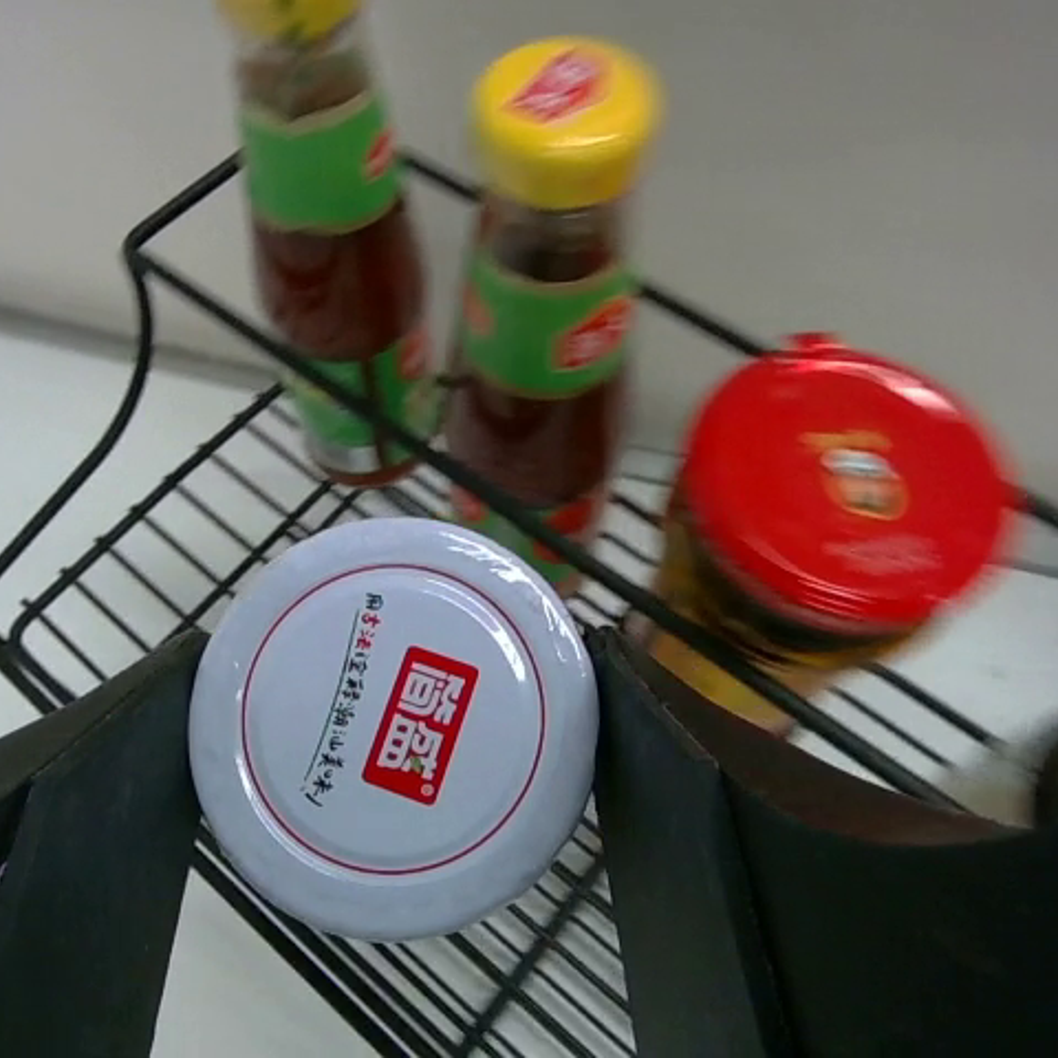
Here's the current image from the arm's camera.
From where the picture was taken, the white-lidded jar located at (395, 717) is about 0.13 m away.
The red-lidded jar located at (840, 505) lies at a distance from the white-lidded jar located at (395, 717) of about 0.10 m.
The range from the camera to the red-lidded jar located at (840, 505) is 0.17 m.
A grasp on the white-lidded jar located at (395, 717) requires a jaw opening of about 0.06 m.
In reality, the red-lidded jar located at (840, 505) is 0.06 m wide.
